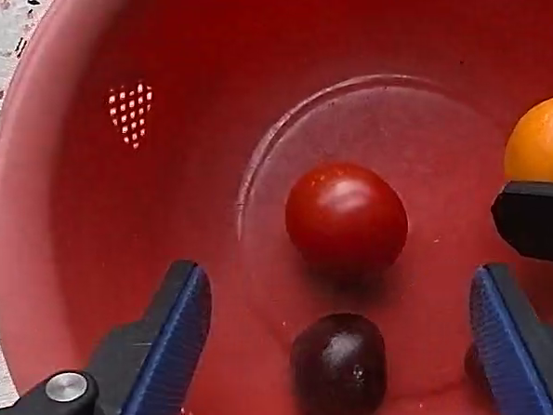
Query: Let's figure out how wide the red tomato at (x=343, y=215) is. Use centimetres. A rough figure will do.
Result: 3
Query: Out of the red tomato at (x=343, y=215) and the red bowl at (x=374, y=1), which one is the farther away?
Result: red bowl
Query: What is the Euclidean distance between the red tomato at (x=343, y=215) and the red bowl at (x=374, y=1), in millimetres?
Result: 69
